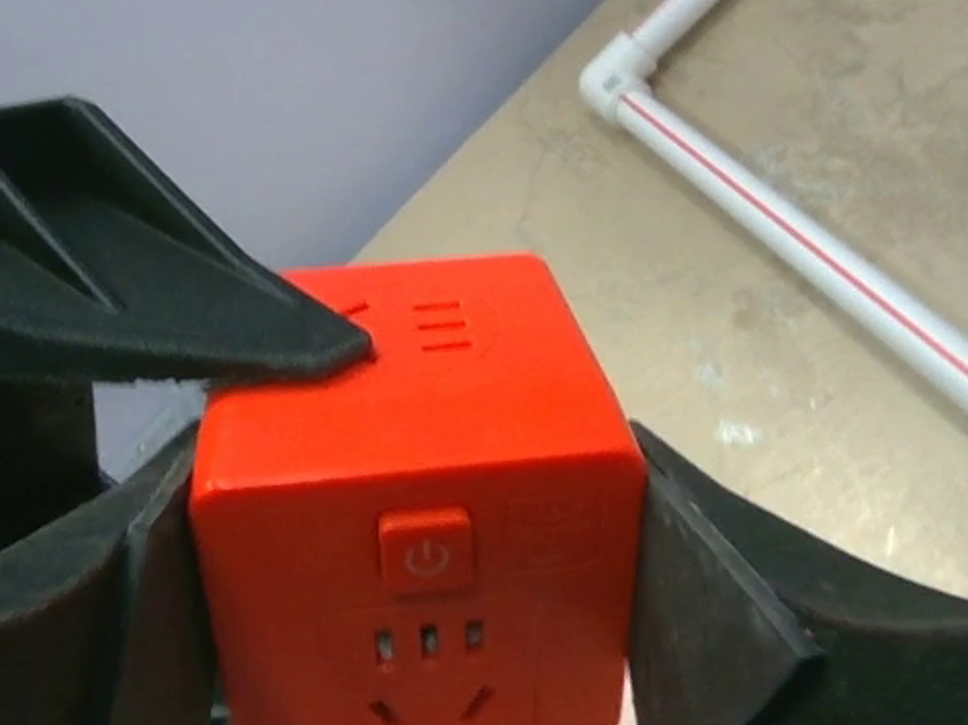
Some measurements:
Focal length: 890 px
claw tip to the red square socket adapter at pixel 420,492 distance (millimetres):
41
